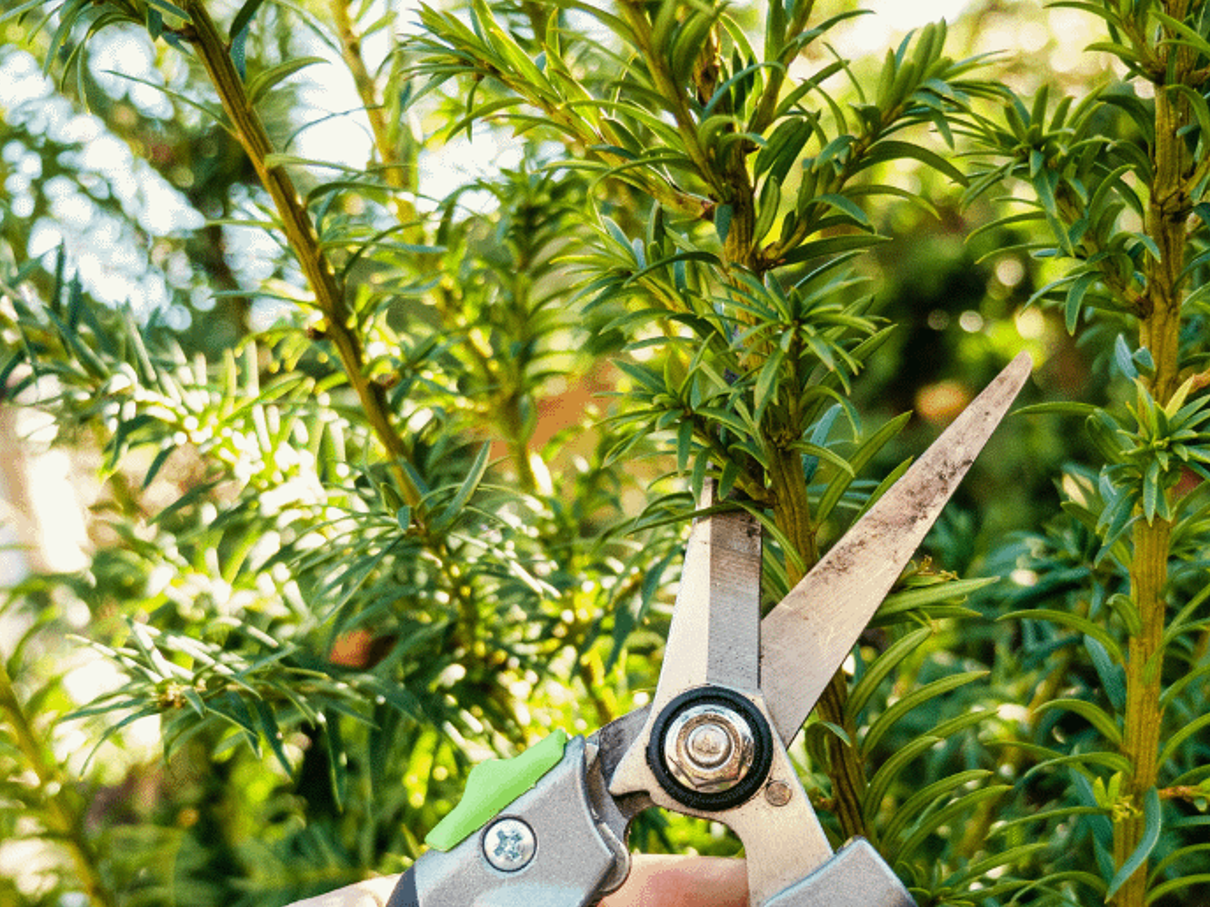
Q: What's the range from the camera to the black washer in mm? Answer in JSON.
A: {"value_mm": 171}
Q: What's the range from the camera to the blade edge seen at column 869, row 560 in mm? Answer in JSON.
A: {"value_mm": 164}
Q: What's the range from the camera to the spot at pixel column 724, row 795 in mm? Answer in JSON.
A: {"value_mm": 172}
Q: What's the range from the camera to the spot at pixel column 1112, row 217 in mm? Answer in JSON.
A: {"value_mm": 156}
